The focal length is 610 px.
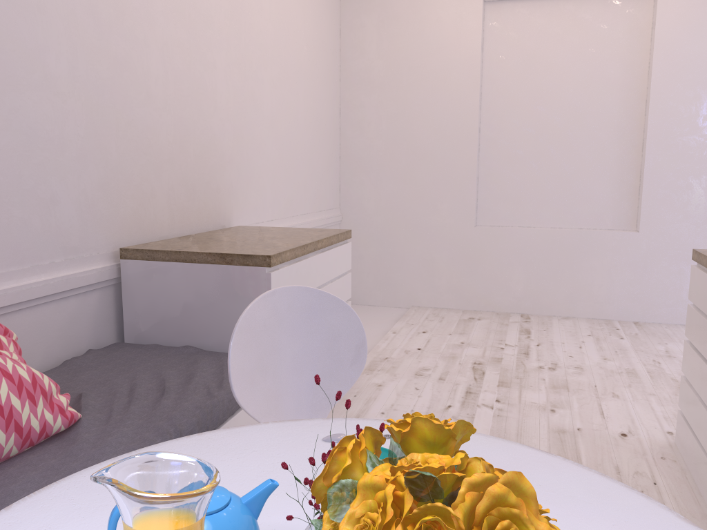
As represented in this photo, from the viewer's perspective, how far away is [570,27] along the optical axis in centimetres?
470

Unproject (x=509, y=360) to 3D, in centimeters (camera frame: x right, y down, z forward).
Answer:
(96, 59, 376)

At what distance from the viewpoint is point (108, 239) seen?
2.43m

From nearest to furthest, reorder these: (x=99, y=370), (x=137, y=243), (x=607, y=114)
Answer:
(x=99, y=370) → (x=137, y=243) → (x=607, y=114)

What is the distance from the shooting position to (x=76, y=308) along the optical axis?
2285mm

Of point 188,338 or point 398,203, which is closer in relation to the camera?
point 188,338

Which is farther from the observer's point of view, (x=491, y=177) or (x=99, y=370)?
(x=491, y=177)

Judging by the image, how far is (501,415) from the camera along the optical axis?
292 centimetres

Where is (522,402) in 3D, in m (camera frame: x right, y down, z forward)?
(0.85, 0.69, 3.08)

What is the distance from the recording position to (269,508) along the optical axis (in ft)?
3.16

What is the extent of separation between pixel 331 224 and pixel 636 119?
250 centimetres

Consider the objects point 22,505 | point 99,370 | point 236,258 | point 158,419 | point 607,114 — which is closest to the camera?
point 22,505

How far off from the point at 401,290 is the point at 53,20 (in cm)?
362

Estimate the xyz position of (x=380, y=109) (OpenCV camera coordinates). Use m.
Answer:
(0.22, -1.29, 5.07)

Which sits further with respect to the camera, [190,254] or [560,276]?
[560,276]

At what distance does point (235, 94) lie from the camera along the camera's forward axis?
339 centimetres

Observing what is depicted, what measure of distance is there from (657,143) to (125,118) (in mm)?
3780

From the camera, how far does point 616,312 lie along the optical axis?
4.78m

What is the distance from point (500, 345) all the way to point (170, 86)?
2614 mm

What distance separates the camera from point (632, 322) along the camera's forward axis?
15.5ft

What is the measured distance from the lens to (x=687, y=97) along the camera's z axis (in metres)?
4.43

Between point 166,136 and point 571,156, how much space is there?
10.8ft

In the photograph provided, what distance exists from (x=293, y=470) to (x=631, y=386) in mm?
2784
